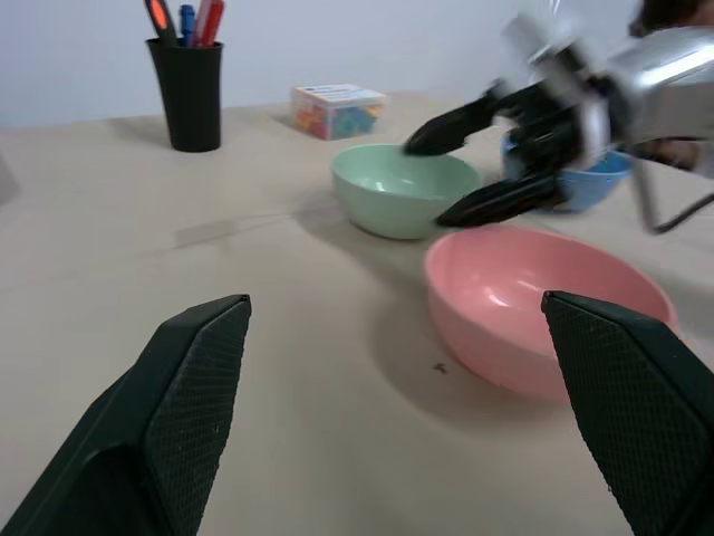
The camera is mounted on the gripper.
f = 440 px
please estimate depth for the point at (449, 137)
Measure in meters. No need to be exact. Depth: 0.36m.
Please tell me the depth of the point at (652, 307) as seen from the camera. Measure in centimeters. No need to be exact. The depth is 24cm.
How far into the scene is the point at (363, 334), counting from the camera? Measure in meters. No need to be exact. Approximately 0.28m.
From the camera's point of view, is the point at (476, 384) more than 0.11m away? Yes.
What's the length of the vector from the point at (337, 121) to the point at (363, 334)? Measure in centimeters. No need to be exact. Just about 42cm.
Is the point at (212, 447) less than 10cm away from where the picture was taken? Yes.
